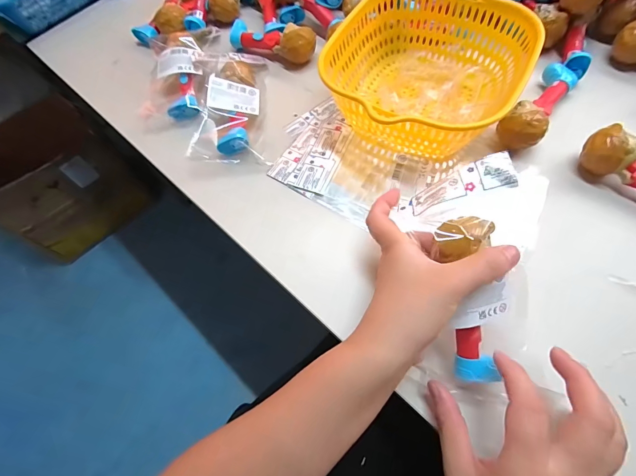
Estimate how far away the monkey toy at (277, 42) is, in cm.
46.4
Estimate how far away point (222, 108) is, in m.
0.41
